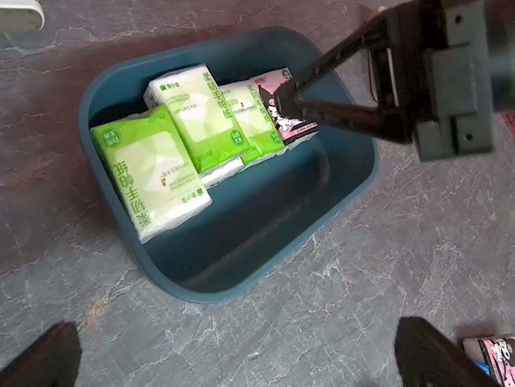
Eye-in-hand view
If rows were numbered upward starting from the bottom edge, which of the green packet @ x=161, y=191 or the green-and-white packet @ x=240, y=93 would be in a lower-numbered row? The green packet
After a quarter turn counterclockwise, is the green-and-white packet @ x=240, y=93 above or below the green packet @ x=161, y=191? Above
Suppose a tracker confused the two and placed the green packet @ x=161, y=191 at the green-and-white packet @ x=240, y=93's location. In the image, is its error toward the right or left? Right
